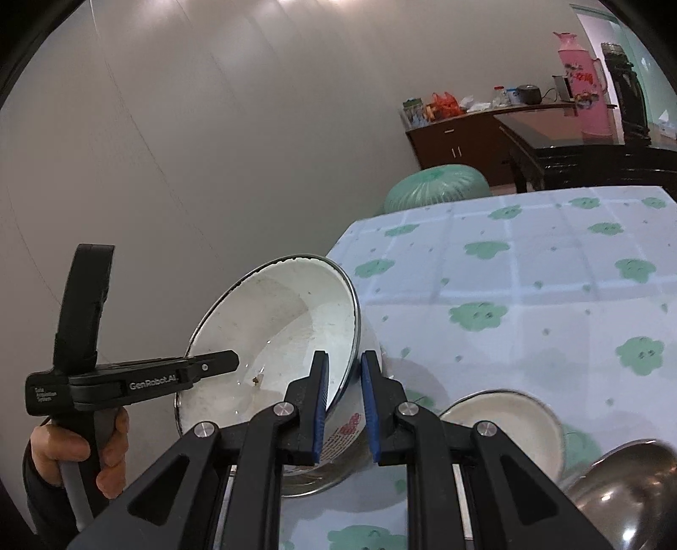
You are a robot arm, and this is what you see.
> What's the depth to the large white enamel bowl at pixel <279, 322>, in mm?
225
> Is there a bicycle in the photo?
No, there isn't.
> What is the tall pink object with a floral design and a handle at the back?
A thermos flask.
> Depth of the green-flowered cloth at pixel <529, 275> from the viewer, in mm?
253
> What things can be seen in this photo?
A hand holding a gripper, another gripper's jaws, white and metal bowls, a patterned tablecloth, a round green object, a pink flask and some dark wooden furniture.
> The spot at <218, 164> — depth, in mm?
619
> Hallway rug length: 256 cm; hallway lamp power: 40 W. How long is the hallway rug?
The hallway rug is 256 cm long.
> For this image, determine the depth of the spot at <186, 334>. Give it in mm.
536
